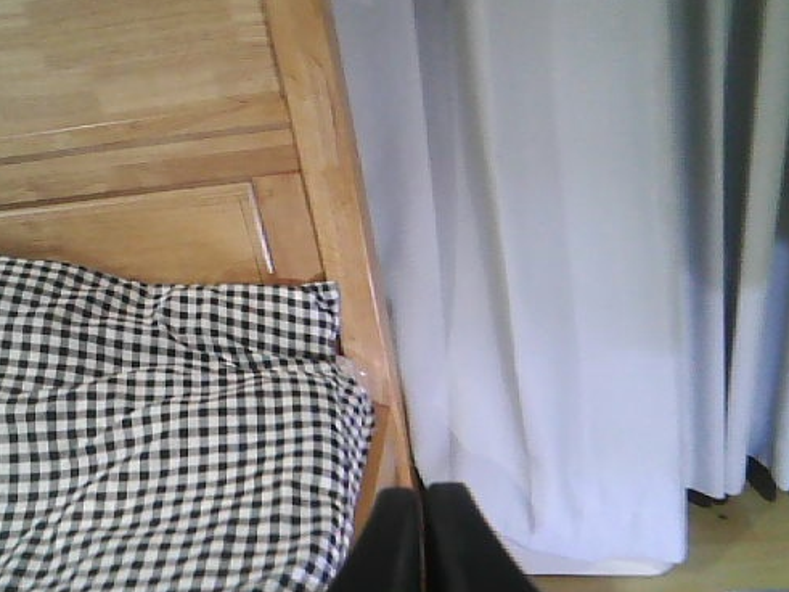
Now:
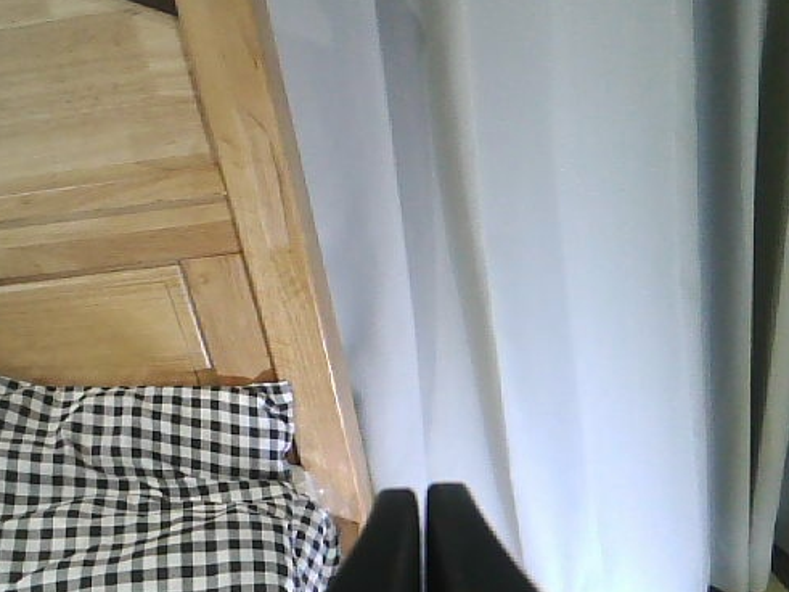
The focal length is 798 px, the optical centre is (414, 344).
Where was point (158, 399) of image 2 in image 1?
[230, 293]
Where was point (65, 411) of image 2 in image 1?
[156, 301]
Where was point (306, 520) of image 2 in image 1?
[348, 391]
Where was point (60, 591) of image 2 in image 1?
[164, 420]
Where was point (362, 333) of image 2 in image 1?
[394, 250]
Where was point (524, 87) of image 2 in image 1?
[530, 39]
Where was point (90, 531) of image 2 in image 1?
[183, 383]
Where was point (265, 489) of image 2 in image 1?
[316, 366]
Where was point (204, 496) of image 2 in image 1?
[268, 368]
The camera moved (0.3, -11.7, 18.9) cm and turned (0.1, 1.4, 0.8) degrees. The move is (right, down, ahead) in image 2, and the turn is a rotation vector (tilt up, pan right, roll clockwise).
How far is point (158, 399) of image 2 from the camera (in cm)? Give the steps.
In image 1: (230, 293)
Lens distortion: small
With the camera's turn undone = (230, 293) rotated by (-0.1, -1.4, -0.8) degrees = (209, 297)
Disparity in y = 297 - 399 = -102 px
Pixels from centre = 297 - 344 = -47 px
Depth = (focal length × move down - pixels from centre × move ahead) / disparity = (798 × (-11.7) - (-47) × 18.9) / (-102) = (-9336.6 - (-888.3)) / (-102) = -8448.3 / (-102) = 82.8 cm
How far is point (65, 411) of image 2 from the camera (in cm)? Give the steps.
In image 1: (156, 301)
Lens distortion: small
With the camera's turn undone = (156, 301) rotated by (-0.1, -1.4, -0.8) degrees = (134, 306)
Disparity in y = 306 - 411 = -105 px
Pixels from centre = 306 - 344 = -38 px
Depth = (focal length × move down - pixels from centre × move ahead) / disparity = (798 × (-11.7) - (-38) × 18.9) / (-105) = (-9336.6 - (-718.2)) / (-105) = -8618.4 / (-105) = 82.1 cm
